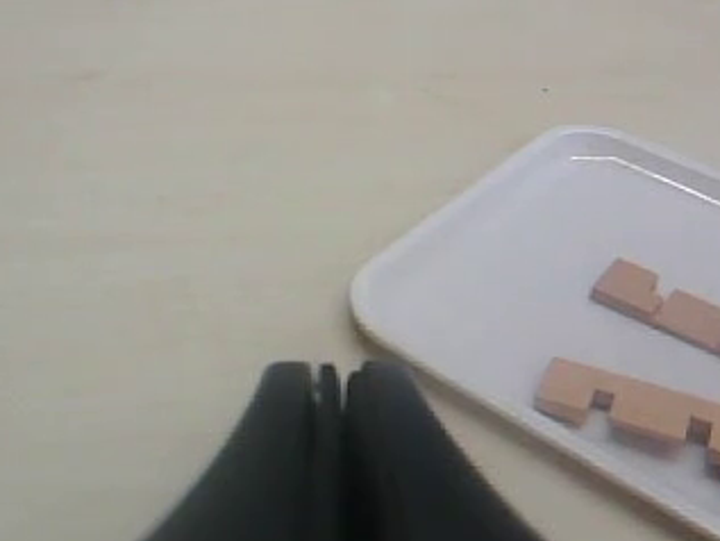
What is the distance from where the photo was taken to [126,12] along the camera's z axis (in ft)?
2.053

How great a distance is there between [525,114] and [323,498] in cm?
48.2

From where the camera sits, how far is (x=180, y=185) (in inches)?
19.27

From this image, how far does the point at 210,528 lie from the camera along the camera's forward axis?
0.080 m

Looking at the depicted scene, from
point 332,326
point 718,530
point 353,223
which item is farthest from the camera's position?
point 353,223

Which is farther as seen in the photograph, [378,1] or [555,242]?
[378,1]

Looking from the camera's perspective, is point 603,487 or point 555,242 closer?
point 603,487

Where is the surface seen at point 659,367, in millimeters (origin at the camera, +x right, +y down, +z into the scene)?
(107, 34, 403)

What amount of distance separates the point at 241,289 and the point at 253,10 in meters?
0.255

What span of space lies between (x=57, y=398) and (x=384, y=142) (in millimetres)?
209

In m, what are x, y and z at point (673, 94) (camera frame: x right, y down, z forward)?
(0.161, -0.091, 0.573)

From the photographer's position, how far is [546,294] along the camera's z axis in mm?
433

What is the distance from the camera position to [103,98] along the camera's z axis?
0.549m

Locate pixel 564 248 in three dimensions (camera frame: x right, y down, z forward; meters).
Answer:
(0.083, -0.009, 0.457)

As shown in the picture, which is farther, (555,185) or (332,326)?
(555,185)

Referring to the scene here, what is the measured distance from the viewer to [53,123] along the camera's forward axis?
52.8cm

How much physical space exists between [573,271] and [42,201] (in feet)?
0.738

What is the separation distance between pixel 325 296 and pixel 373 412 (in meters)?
0.329

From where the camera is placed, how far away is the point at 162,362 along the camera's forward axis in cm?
39.8

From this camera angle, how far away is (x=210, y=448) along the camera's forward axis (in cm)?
36.4

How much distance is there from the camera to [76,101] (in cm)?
54.6

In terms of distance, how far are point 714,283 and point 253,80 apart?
0.252 meters

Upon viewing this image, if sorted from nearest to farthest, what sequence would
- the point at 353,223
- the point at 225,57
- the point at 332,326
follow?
1. the point at 332,326
2. the point at 353,223
3. the point at 225,57
